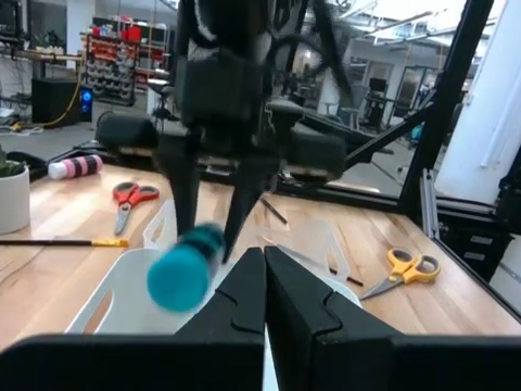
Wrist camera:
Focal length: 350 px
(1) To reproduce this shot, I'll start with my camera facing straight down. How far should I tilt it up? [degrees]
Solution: 70 deg
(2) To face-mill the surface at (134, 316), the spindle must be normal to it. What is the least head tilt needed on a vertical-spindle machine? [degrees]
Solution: 71 deg
